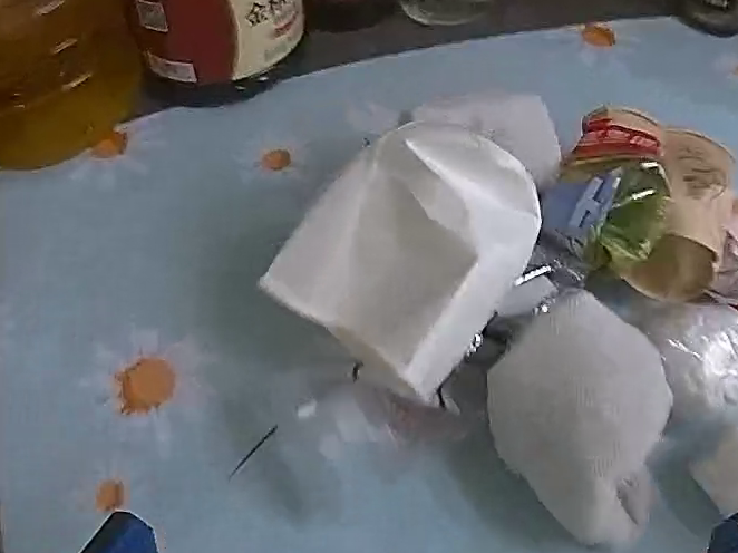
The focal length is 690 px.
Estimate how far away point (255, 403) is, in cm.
28.4
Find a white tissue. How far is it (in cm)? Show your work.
Pixel: (406, 256)
Edges: (342, 343), (492, 142)
Size in pixels = √((492 - 342)² + (343 - 142)²) = 251 px
Physical size ≈ 8.4 cm
Depth = focal length × physical size / size in pixels = 690 × 8.4 / 251 = 23.1 cm
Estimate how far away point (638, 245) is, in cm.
24.7
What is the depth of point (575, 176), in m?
0.27
